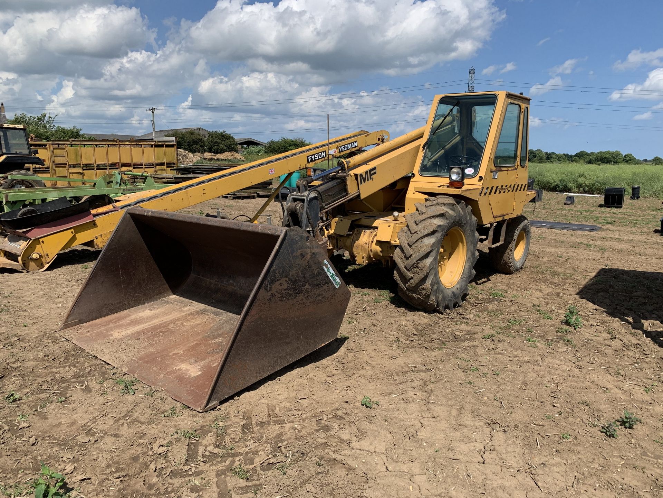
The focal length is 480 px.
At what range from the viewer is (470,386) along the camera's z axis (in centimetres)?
393

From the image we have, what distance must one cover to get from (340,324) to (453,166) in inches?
117

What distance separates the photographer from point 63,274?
734cm

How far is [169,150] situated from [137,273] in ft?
61.9

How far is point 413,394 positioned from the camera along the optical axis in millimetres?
3775

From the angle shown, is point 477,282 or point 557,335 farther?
point 477,282

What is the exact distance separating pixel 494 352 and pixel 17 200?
9.58 m

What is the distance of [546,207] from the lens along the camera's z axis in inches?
707

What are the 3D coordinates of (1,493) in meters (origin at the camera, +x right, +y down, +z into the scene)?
(-1.78, 1.32, 2.58)

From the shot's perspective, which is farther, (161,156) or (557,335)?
(161,156)

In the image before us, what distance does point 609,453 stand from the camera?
3092 millimetres

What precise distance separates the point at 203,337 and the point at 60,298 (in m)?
2.83

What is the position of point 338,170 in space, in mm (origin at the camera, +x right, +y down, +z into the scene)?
(84, -929, 5688)

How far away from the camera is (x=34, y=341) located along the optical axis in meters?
4.57

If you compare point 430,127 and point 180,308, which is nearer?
point 180,308

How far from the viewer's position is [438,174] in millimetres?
6203

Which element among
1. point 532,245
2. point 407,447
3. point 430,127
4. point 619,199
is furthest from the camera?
point 619,199

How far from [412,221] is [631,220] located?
38.8ft

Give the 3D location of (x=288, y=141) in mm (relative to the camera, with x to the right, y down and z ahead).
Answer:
(-4243, -10616, 47250)

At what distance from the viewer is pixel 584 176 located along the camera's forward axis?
26.2 metres

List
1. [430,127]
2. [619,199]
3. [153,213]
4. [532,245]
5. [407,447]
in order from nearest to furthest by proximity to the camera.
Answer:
[407,447] → [153,213] → [430,127] → [532,245] → [619,199]

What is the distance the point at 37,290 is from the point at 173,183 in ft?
43.7

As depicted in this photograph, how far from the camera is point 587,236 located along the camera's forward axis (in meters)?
11.4
